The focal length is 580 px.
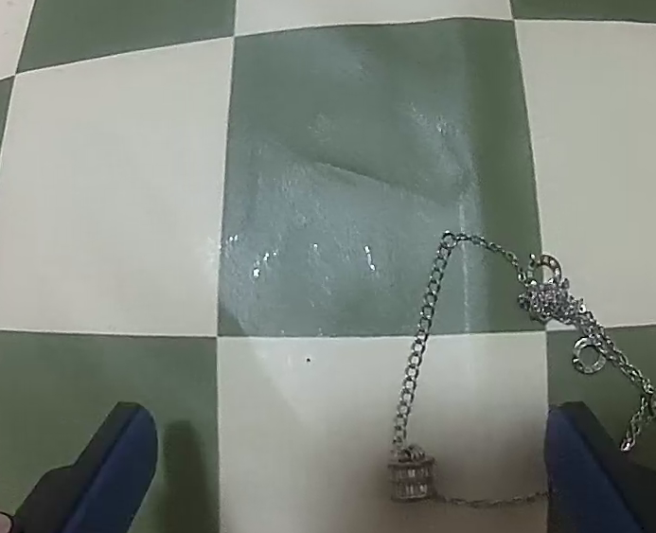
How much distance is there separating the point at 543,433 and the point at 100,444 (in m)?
0.092

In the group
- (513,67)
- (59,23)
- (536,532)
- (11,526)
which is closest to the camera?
(11,526)

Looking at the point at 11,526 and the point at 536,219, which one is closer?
the point at 11,526

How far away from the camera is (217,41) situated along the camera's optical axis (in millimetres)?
150

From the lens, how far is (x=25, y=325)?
0.472 ft

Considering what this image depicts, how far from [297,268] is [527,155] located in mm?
61

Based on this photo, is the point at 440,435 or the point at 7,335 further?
the point at 7,335

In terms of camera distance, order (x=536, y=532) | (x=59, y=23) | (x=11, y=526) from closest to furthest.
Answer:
(x=11, y=526), (x=536, y=532), (x=59, y=23)

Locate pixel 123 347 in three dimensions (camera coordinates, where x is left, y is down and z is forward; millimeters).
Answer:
(51, 20, 138)

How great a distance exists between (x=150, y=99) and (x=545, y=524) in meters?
0.147

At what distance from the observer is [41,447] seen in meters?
0.137

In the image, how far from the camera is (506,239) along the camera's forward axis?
5.04 inches

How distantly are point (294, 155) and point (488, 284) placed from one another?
5.6 cm

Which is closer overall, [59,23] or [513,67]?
[513,67]

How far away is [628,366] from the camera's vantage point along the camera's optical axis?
118mm

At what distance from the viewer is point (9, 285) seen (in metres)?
0.147

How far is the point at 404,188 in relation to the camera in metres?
0.134

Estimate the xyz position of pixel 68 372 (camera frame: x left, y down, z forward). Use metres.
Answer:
(0.068, 0.028, 0.139)

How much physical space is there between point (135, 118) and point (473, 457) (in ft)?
0.399

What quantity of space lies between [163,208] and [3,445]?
81mm

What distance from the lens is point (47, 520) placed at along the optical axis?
74 millimetres

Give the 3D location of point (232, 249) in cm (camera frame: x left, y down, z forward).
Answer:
(2.3, -0.4, 13.8)

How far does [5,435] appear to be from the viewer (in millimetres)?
139
